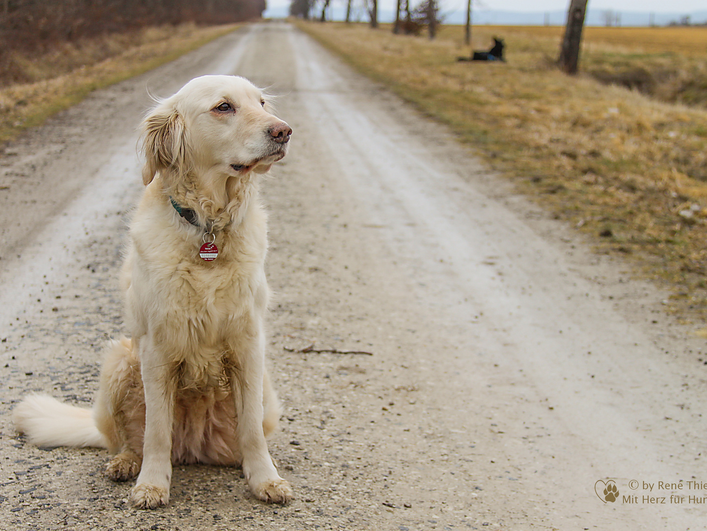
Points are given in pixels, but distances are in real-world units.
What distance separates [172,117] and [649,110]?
13.1 metres

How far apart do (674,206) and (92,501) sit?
779cm

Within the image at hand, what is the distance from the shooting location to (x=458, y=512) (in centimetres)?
325

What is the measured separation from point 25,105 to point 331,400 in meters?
11.3

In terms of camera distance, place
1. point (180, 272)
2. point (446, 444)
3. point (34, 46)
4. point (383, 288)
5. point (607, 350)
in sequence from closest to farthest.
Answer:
1. point (180, 272)
2. point (446, 444)
3. point (607, 350)
4. point (383, 288)
5. point (34, 46)

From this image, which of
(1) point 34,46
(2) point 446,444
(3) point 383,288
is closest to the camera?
(2) point 446,444

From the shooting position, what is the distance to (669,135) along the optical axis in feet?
38.3

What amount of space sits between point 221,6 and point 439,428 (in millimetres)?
64837

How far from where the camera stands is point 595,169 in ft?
32.5

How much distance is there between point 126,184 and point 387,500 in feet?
21.8

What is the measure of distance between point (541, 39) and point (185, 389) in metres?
37.4

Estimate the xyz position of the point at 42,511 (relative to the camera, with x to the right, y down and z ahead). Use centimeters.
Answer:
(-137, 108, 285)

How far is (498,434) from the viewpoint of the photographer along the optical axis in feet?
13.3

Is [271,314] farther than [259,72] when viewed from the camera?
No

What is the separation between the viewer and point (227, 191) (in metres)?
3.14

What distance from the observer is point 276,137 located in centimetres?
300

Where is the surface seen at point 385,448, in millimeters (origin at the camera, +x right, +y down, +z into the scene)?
(188, 1068, 3804)

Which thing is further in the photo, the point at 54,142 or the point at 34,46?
the point at 34,46

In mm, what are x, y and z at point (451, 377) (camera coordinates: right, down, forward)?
(709, 810, 4718)

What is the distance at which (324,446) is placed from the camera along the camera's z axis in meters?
3.77

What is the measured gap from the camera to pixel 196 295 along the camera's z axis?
2925mm

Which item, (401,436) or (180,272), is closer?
(180,272)

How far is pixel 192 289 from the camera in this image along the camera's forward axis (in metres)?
2.93
